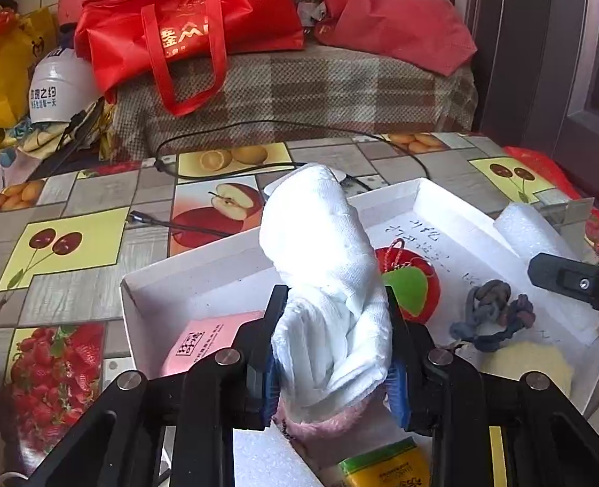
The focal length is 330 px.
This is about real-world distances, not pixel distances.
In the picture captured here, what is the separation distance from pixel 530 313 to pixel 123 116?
0.639 metres

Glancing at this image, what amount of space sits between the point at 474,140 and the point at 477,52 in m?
0.277

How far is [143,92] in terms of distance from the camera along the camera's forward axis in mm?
491

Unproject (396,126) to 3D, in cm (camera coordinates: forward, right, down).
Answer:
(58.1, 18.5, -22.4)

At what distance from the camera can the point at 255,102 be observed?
537 mm

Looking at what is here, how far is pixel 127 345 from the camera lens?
0.695ft

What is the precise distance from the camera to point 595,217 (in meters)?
0.325

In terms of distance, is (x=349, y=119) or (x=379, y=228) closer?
(x=379, y=228)

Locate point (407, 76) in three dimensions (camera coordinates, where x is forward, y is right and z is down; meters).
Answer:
(0.521, 0.193, -0.305)

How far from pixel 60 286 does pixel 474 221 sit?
0.398 m

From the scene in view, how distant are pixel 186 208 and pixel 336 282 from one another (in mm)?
288

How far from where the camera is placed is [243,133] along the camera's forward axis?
561 millimetres

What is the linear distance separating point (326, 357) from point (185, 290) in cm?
17.1

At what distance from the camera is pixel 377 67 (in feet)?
1.691

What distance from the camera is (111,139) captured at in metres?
0.520

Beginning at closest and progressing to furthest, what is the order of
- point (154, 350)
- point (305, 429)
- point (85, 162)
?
point (305, 429) < point (154, 350) < point (85, 162)

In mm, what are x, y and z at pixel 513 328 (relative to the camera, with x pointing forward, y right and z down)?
(193, 150, 64)

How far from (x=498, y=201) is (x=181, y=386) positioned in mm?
416

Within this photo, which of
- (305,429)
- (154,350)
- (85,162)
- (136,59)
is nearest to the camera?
(305,429)

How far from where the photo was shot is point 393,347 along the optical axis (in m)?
0.088

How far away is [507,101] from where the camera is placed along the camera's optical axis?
59.9cm

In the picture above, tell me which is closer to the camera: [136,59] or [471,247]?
[471,247]

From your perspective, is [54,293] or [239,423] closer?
[239,423]
